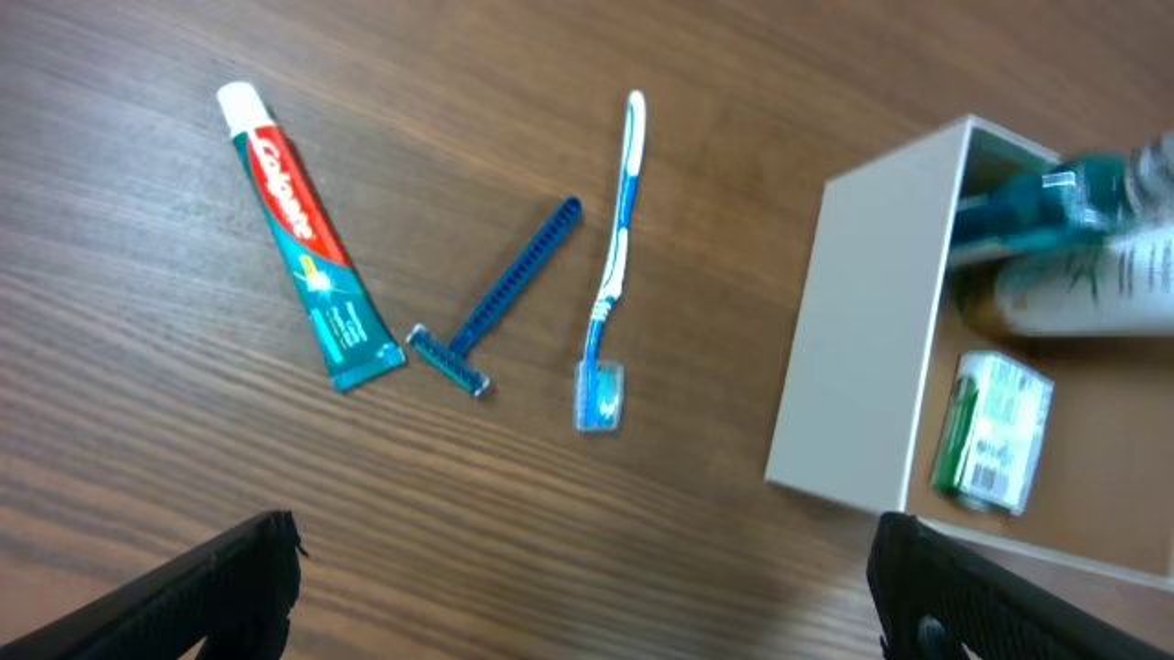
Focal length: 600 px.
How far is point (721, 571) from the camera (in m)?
0.33
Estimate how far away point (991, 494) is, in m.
0.35
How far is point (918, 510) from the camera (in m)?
0.36
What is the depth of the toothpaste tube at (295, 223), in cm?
27.1
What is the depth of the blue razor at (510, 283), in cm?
31.1
